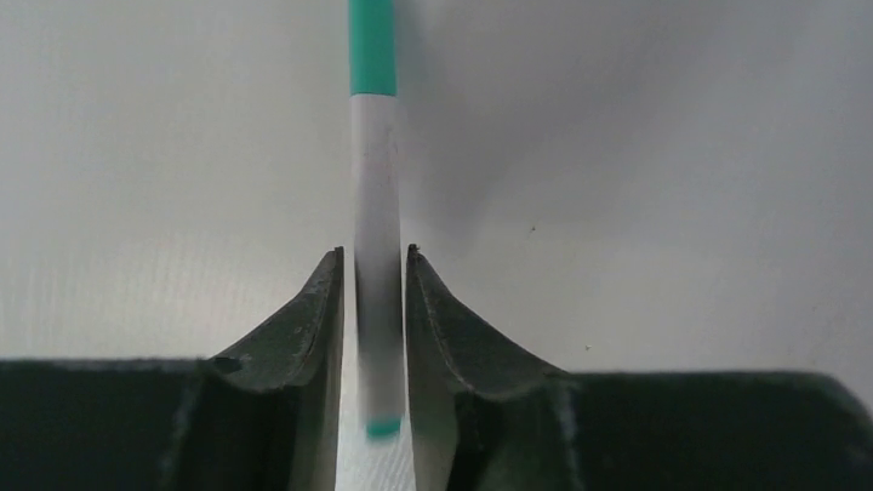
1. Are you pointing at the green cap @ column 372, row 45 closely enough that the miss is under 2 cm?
No
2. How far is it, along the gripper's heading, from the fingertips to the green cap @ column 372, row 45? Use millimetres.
41 mm
